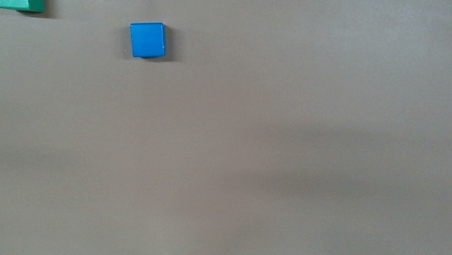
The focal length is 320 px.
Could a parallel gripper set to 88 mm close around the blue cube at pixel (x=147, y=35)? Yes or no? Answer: yes
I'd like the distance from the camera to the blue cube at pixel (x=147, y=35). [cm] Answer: 48.2 cm
